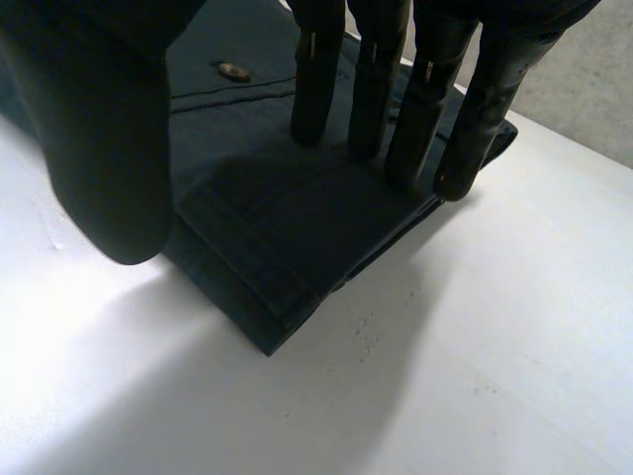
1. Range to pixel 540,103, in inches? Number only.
22.2
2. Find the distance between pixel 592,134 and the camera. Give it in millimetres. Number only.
543
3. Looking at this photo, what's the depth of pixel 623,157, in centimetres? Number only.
53.5
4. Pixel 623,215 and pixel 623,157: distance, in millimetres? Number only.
153
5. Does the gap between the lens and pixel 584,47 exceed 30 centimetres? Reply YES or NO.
YES
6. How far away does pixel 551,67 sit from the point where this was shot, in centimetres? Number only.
54.1
